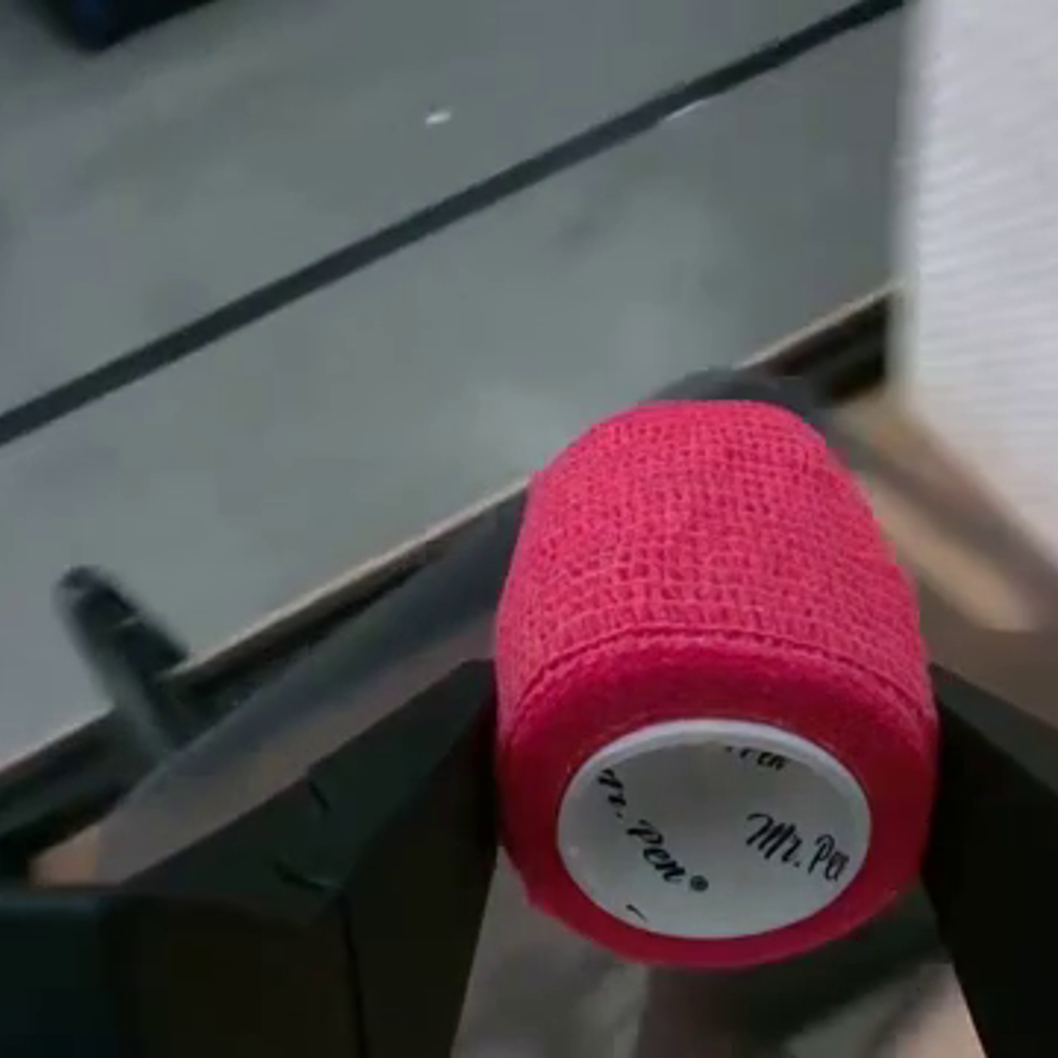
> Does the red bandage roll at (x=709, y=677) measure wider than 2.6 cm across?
yes
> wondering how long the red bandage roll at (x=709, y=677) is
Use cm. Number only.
6.0
